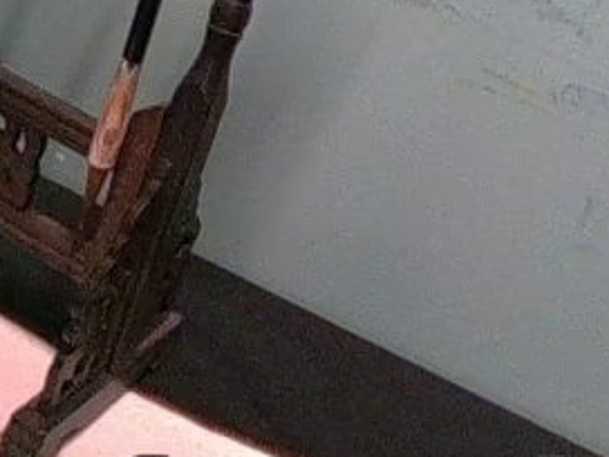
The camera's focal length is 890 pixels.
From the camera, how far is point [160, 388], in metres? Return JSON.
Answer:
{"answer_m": 0.357}
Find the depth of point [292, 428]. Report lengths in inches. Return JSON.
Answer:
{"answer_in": 14.2}
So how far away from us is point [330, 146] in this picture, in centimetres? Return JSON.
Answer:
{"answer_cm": 41.6}
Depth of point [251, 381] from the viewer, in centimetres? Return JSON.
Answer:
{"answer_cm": 37.9}
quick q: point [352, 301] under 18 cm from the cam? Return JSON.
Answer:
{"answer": false}
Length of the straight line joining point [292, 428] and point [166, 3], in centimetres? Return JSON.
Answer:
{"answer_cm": 20.6}
